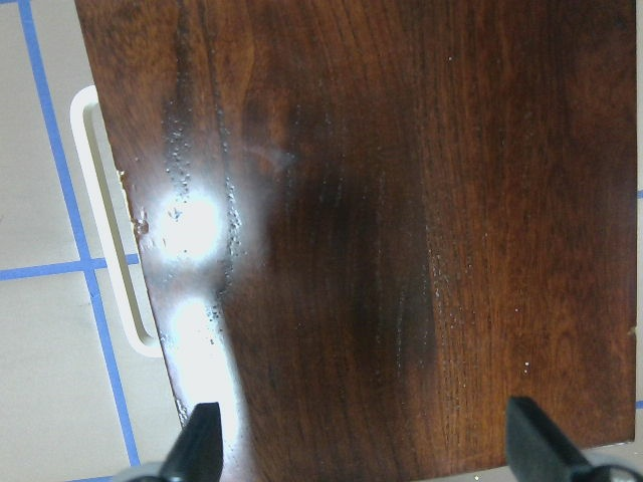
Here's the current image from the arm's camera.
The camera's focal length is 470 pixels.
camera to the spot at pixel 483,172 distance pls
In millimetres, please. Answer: 235 millimetres
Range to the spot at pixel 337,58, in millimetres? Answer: 219 millimetres
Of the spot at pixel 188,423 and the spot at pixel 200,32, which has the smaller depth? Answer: The spot at pixel 188,423
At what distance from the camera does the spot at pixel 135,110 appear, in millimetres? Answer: 219 millimetres
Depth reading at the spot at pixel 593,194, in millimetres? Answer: 241 millimetres
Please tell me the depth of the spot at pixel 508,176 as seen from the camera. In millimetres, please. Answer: 236 millimetres
